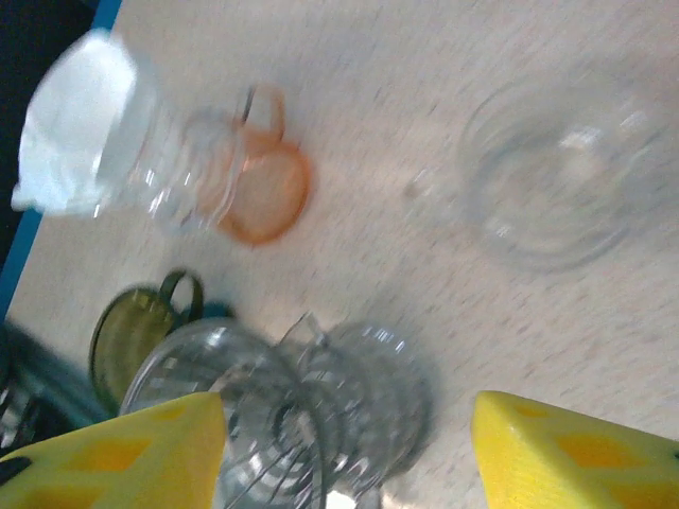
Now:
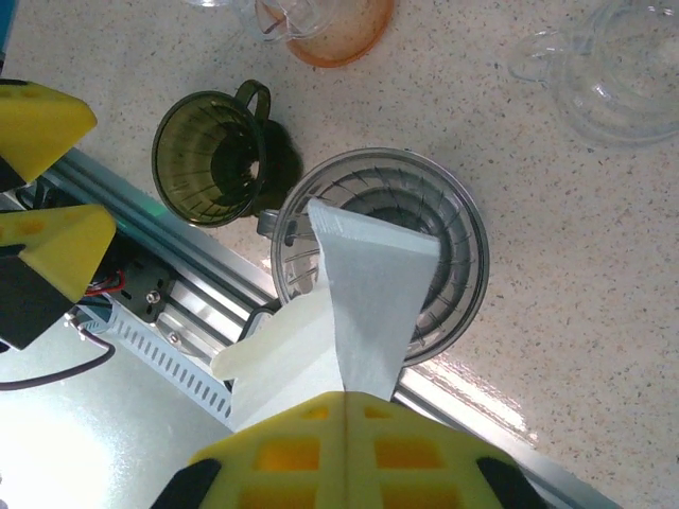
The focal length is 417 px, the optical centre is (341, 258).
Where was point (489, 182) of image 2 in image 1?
[434, 332]
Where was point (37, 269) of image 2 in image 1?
out of view
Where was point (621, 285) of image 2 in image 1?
hidden
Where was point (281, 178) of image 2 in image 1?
hidden
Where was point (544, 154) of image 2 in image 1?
[484, 291]
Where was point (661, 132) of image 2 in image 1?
[600, 247]
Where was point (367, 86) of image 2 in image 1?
[300, 254]
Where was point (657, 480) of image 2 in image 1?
out of view
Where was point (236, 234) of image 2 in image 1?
hidden
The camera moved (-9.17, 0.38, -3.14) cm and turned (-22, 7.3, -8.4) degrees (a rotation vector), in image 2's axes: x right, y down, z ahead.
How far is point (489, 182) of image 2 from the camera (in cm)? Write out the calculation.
In image 1: (434, 332)
Lens distortion: small
Without the rotation = (434, 332) rotated by (22, -7.3, 8.4) degrees = (379, 179)
Disparity in x = 379 - 489 = -110 px
Pixels from centre = 379 - 341 = 38 px
Depth = (focal length · move right - pixels from centre · move ahead) / disparity = (417 · (-9.17) - 38 · (-3.14)) / (-110) = (-3823.89 - (-119.32)) / (-110) = -3704.57 / (-110) = 33.7 cm
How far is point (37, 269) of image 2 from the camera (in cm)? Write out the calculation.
In image 1: out of view, so can't triangulate
Depth ≈ 15.8 cm
